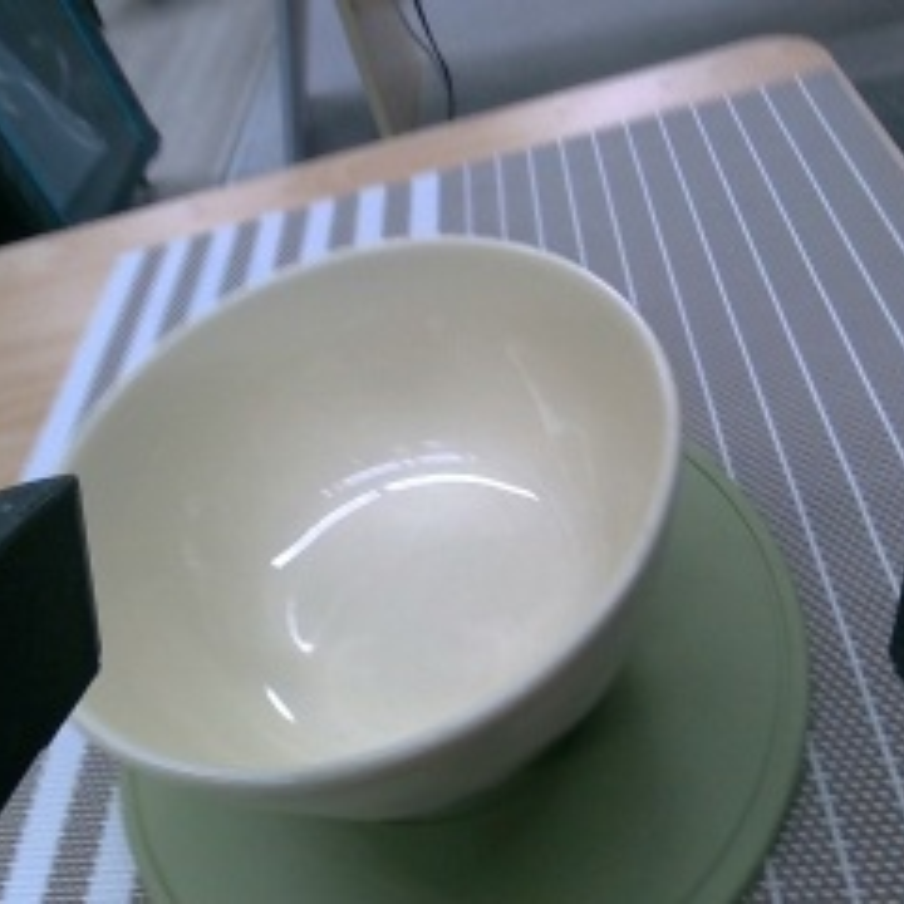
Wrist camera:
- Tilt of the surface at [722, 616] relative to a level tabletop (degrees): 1
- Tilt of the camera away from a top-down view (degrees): 44
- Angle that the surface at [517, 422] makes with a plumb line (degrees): 17
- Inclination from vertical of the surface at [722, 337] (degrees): 90
